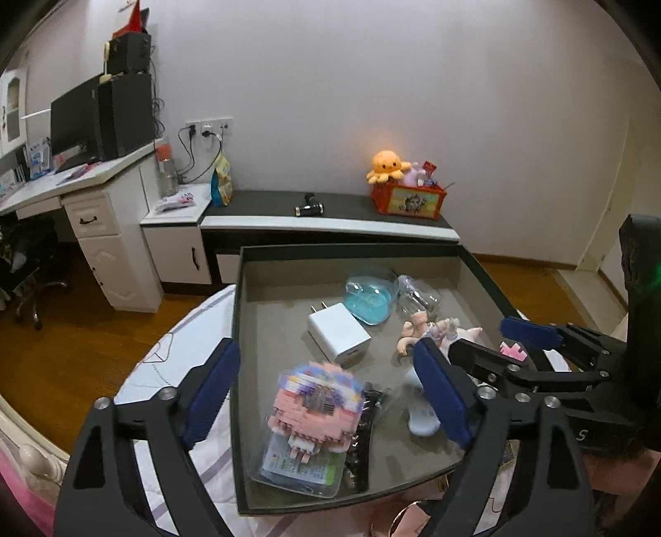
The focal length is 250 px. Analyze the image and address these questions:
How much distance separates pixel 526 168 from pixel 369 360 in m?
1.817

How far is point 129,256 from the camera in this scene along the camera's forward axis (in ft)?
2.718

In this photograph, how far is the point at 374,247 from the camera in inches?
11.13

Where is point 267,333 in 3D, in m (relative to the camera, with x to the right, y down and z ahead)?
(-0.056, 0.060, 0.238)

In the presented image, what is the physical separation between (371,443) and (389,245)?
0.208 meters

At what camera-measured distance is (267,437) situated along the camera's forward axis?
0.526 ft

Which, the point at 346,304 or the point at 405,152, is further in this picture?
the point at 405,152

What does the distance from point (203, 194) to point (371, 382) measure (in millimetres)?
1163

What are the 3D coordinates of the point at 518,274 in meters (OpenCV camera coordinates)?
(1.589, 0.025, 1.644)

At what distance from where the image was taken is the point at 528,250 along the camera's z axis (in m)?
1.677

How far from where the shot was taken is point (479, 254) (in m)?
1.657

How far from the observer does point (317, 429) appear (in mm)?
122

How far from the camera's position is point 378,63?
2.869 ft

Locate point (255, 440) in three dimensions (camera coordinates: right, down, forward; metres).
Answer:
(-0.052, 0.127, 0.156)

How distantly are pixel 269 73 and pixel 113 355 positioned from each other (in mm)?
1476

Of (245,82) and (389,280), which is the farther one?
(245,82)

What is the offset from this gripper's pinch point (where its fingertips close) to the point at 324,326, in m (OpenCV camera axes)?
(0.001, 0.014, 0.094)

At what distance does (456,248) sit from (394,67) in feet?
3.650

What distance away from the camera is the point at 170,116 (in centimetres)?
92.9

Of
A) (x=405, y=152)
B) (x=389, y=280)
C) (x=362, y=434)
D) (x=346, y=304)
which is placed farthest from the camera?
(x=405, y=152)

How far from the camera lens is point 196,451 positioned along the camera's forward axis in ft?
0.466

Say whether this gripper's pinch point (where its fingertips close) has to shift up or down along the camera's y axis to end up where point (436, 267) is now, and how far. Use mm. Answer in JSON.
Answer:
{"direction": "up", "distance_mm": 41}

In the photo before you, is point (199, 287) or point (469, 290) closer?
point (469, 290)

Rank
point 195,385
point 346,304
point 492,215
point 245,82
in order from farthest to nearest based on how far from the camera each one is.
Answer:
point 492,215 → point 245,82 → point 346,304 → point 195,385

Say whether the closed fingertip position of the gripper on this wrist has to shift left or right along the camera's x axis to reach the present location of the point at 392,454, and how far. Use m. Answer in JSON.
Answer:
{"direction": "right", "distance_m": 0.053}

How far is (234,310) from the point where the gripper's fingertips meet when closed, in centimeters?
9.3

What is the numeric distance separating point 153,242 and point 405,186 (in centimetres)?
117.3
